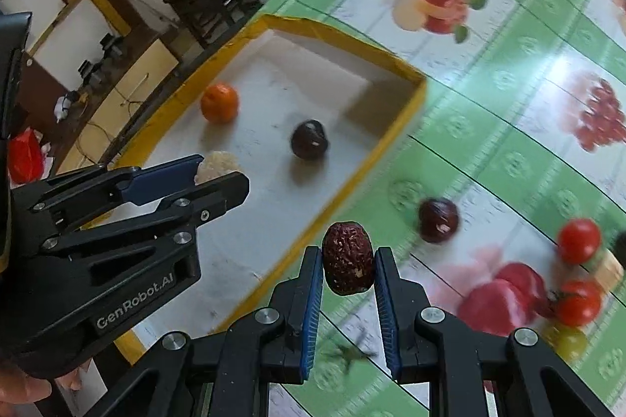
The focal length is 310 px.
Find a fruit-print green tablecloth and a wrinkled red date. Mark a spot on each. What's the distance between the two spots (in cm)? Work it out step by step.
Fruit-print green tablecloth: pixel (513, 85), depth: about 22.4 cm
Wrinkled red date: pixel (347, 258), depth: about 11.1 cm
Gap across the image: about 18.1 cm
Depth gap = 22.4 - 11.1 = 11.3 cm
Total distance = sqrt(gap across the image^2 + depth gap^2) = sqrt(18.1^2 + 11.3^2) = 21.3 cm
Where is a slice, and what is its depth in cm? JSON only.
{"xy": [216, 164], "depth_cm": 16.7}
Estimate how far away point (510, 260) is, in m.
0.174
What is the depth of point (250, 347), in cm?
6.5
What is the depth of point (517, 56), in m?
0.233
